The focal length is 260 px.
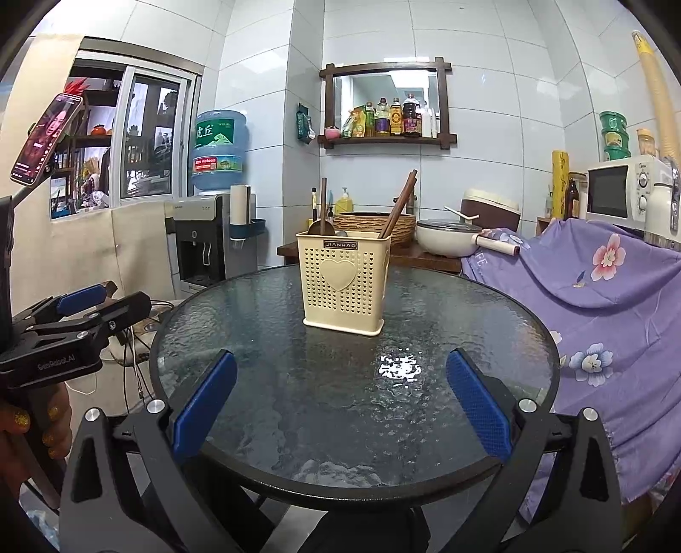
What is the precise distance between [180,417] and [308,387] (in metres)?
0.24

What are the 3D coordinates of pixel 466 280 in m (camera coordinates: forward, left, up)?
(0.707, -0.372, -0.017)

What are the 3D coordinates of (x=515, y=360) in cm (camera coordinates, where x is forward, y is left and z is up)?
(31.7, -26.7, -13.0)

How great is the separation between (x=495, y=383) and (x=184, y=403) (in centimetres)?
11.3

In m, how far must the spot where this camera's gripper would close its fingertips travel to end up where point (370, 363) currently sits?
0.23

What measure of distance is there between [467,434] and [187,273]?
4.302 ft

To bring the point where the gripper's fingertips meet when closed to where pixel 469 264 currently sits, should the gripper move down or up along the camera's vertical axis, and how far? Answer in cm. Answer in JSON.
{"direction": "up", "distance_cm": 7.3}

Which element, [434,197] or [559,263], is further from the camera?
[434,197]

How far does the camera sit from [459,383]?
3.91 inches

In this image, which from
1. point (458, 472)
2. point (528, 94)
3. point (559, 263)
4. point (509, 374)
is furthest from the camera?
point (528, 94)

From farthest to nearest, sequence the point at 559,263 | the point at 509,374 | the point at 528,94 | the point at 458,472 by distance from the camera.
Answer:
the point at 528,94 → the point at 559,263 → the point at 509,374 → the point at 458,472

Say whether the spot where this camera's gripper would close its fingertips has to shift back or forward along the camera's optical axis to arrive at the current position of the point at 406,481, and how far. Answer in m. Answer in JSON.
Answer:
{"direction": "forward", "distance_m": 0.033}

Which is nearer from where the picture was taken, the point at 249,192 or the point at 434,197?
the point at 249,192

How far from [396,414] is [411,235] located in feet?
3.22

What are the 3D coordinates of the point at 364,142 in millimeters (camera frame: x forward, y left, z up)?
(1323, -136, 734)

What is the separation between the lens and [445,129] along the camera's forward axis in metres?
1.16

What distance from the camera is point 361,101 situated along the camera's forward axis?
129.7 centimetres

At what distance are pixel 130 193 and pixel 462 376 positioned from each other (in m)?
1.38

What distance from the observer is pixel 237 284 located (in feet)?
2.16

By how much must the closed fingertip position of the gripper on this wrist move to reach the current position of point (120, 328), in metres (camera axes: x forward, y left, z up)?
(-0.010, 0.139, 0.003)

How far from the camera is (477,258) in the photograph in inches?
35.70

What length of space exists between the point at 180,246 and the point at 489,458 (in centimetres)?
134.5

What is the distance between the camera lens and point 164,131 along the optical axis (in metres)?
1.00

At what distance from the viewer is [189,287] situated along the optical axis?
1147mm

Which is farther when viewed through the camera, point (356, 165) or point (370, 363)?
point (356, 165)

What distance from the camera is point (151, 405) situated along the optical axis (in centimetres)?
6.5

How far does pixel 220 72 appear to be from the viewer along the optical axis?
110.1cm
